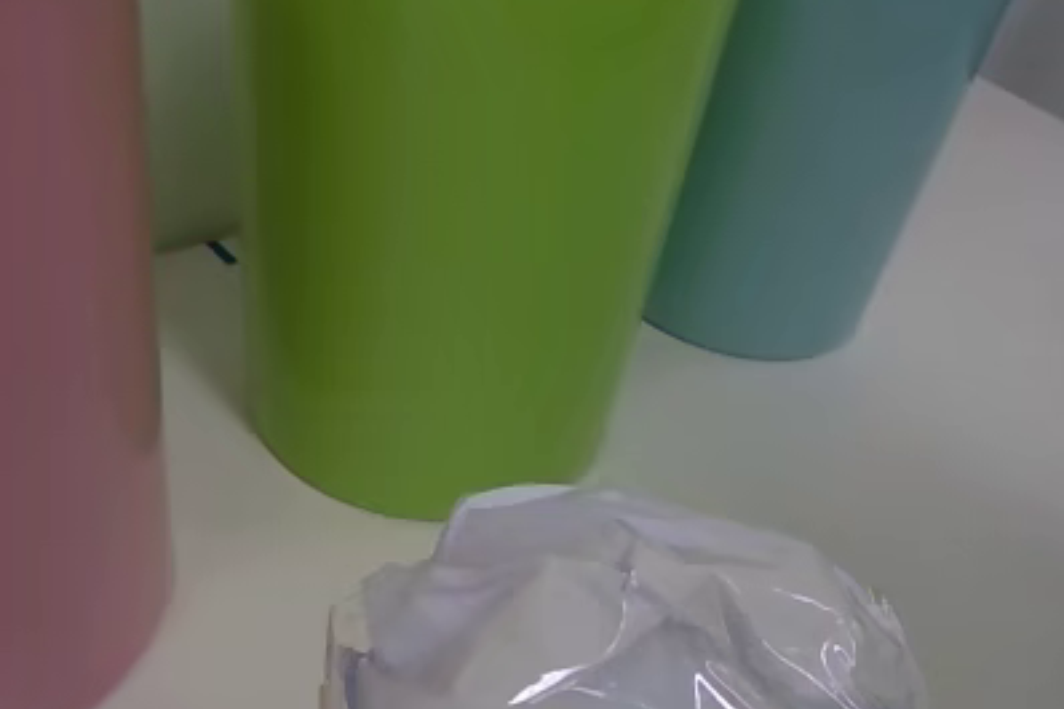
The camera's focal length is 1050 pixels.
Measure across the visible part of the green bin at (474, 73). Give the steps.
Real size ≈ 14.0 cm
Opposite edges: (238, 69), (669, 211)
Apparent size = sqrt((669 - 238)^2 + (211 - 69)^2) = 454 px
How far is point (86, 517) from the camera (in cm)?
26.9
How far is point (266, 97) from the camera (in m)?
0.31
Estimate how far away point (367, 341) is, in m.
0.34
